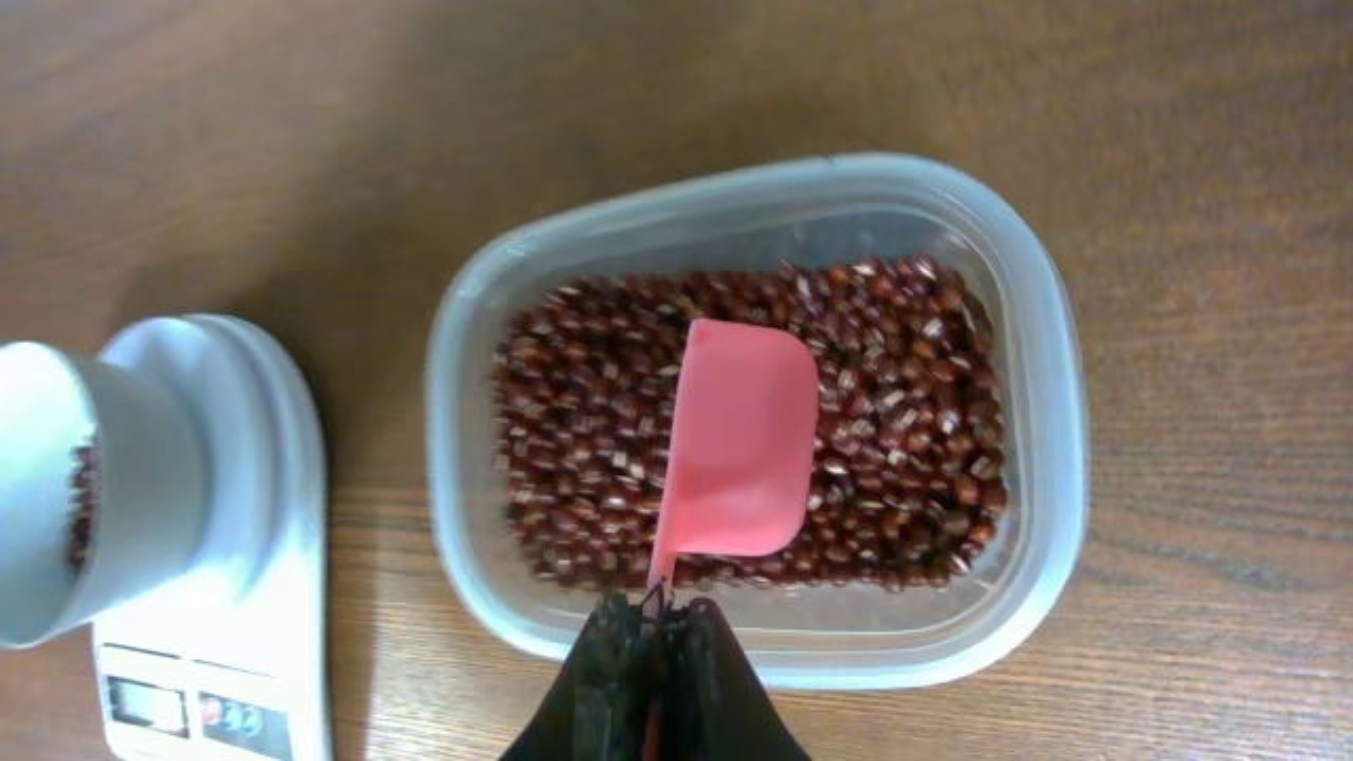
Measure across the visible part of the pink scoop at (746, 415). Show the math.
Physical size ≈ 3.9 cm
Opposite edges: (725, 553), (760, 327)
Size in the image = √((760 - 725)² + (553 - 327)²) = 229 px
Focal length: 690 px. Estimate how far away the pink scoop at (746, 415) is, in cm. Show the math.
Depth = focal length · physical size / size in the image = 690 · 3.9 / 229 = 11.8 cm
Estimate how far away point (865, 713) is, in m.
0.21
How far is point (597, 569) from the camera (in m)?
0.20
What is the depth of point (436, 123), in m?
0.30
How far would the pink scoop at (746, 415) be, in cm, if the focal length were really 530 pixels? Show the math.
Depth = focal length · physical size / size in the image = 530 · 3.9 / 229 = 9.0 cm
